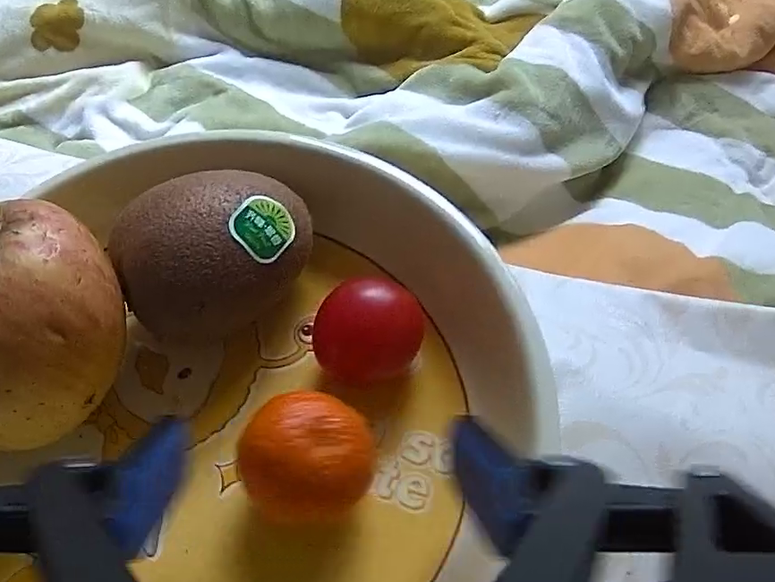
Is the small orange mandarin's width bigger than 18 millimeters?
a) Yes
b) No
a
Would you mind estimating how wide the red cherry tomato is?
a) 64 millimeters
b) 31 millimeters
c) 136 millimeters
b
Which sits closer to the camera, the small orange mandarin or the red cherry tomato, in this frame?
a) the small orange mandarin
b) the red cherry tomato
a
dist the red cherry tomato at pixel (370, 329) to the small orange mandarin at pixel (307, 453)?
a) 41 millimeters
b) 21 millimeters
a
